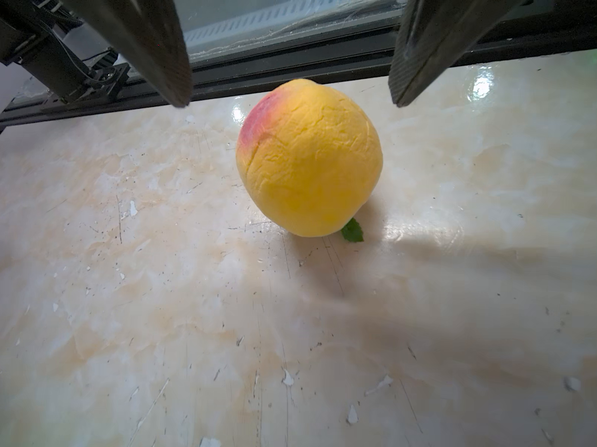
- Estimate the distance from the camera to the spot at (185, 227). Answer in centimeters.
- 20.9 cm.
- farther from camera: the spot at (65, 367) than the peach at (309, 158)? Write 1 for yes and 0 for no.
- 1
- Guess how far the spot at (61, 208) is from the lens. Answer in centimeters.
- 28.6 cm.
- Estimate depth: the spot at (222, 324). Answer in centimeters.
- 16.1 cm.
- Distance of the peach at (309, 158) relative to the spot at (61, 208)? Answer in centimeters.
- 33.2 cm.
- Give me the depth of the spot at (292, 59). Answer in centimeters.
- 25.9 cm.
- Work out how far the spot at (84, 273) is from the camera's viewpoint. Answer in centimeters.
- 22.7 cm.
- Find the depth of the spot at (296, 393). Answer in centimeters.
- 13.0 cm.
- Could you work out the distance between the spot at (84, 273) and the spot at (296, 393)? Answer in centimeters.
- 22.2 cm.
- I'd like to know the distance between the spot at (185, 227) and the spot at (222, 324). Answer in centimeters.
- 8.9 cm.
